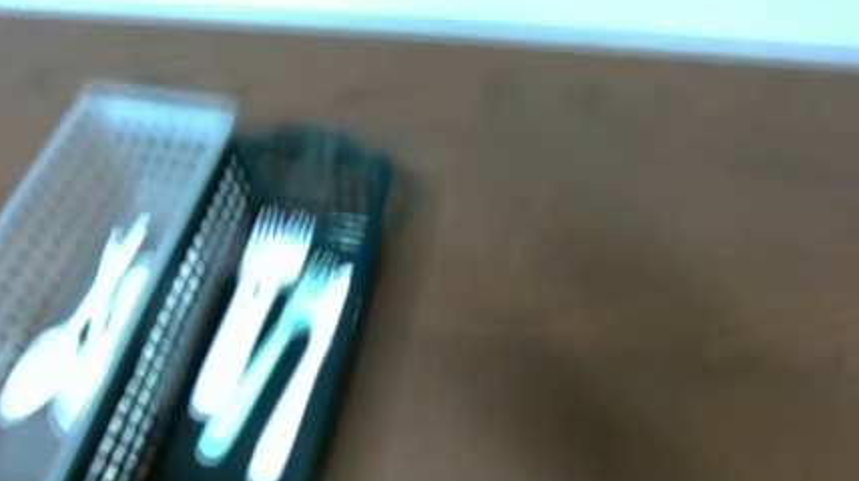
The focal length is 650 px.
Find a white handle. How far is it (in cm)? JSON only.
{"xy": [219, 433], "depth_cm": 43.8}
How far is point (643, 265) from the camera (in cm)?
51.8
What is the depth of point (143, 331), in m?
0.397
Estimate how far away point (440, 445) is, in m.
0.443
